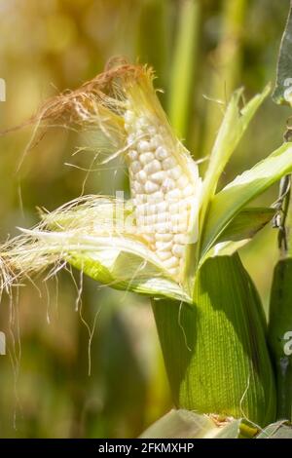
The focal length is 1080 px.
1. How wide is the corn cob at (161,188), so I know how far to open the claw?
~4 cm.
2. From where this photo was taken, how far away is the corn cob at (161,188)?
~58 cm.
